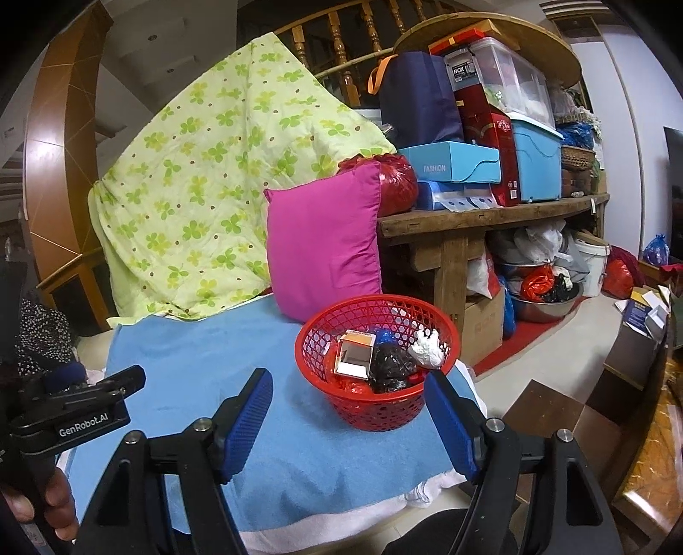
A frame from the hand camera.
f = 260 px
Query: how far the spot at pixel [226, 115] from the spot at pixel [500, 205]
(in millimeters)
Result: 1246
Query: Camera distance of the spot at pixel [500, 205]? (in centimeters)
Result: 67.2
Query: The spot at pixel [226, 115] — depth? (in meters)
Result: 0.941
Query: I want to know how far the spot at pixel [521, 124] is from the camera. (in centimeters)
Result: 59.5
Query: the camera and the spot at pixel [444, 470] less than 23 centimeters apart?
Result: No
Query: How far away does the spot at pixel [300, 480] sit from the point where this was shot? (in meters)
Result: 0.304
